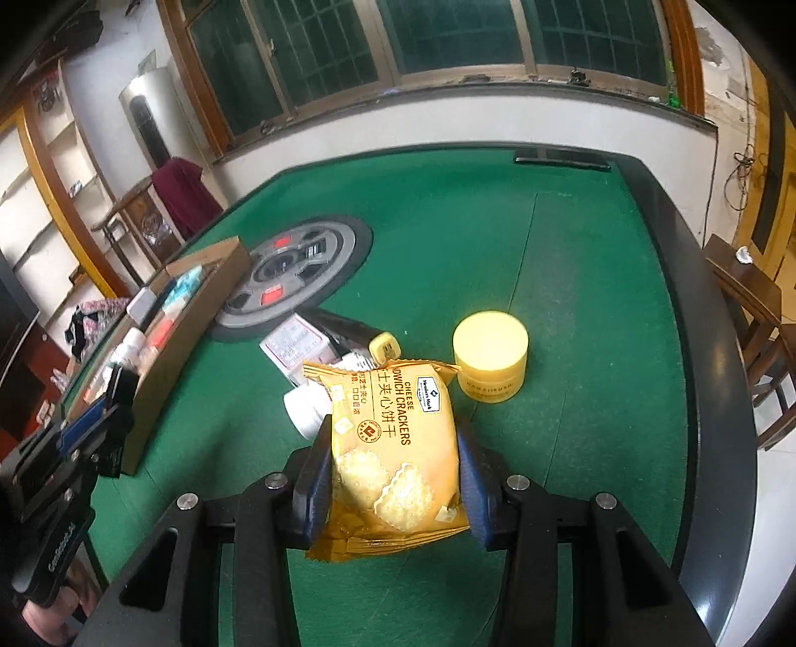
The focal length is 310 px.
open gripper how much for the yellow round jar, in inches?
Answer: 1.5 in, roughly.
